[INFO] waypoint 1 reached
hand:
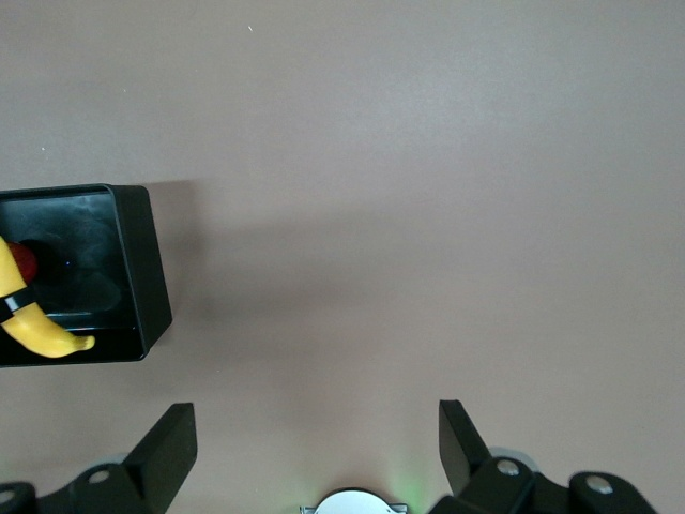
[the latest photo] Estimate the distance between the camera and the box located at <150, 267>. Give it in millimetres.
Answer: Approximately 596 mm.
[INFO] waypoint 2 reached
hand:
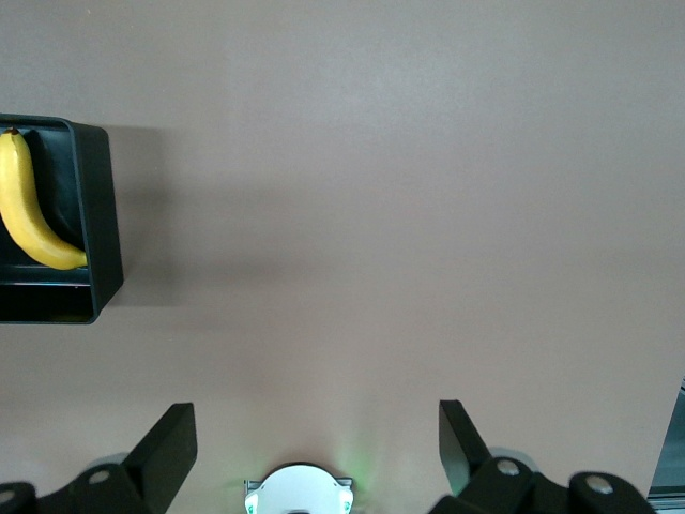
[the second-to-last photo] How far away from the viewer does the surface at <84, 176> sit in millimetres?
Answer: Approximately 613 mm.
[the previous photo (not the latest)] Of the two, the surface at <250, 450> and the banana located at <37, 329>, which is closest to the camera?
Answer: The banana located at <37, 329>.
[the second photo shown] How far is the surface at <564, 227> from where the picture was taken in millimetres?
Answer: Approximately 624 mm.
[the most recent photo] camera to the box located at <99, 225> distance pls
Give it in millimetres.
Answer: Approximately 510 mm.
